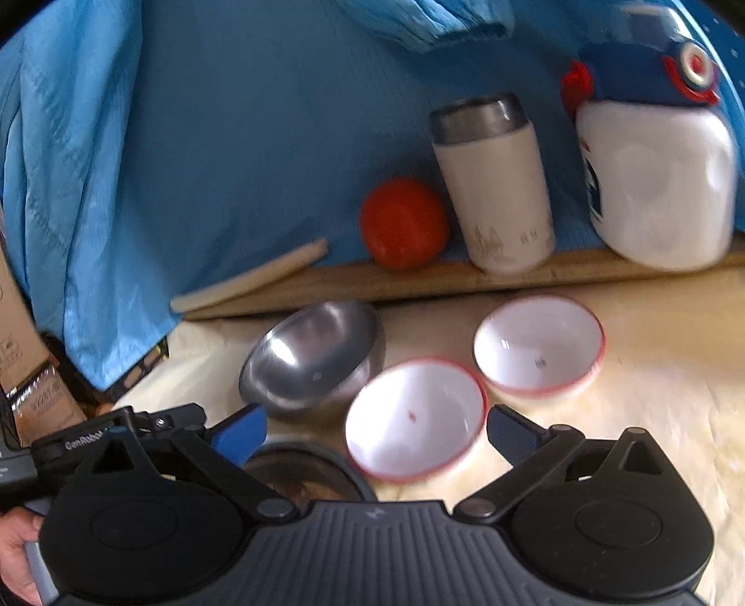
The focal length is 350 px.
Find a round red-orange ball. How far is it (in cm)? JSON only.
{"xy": [403, 223], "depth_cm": 23.5}
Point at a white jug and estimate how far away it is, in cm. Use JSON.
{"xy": [657, 182], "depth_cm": 12.2}
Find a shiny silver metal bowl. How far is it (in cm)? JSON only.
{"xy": [314, 356], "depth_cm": 28.7}
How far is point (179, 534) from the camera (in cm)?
4.3
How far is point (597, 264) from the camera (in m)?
0.19
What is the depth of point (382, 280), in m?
0.27
